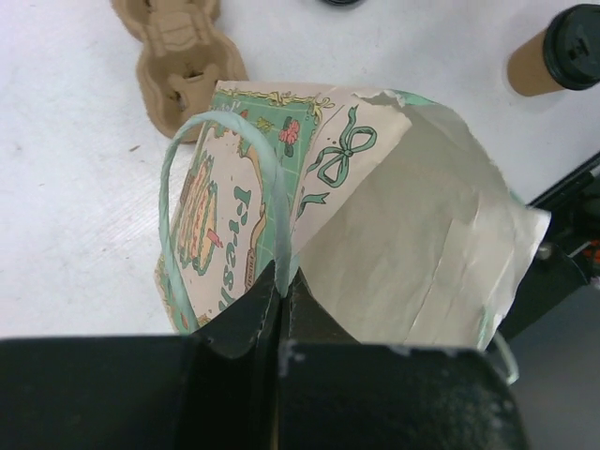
[request] At what distance from the camera does the point at (16, 287) appear? A rough figure will do.
[reply] It's about 17 in away.
[request] The point at (550, 270) from the point at (154, 170), distance? A rough figure will do.
[reply] Around 22 in, point to point.
[request] What's the depth to the point at (154, 170)? A rough figure will do.
[reply] 17 in from the camera.
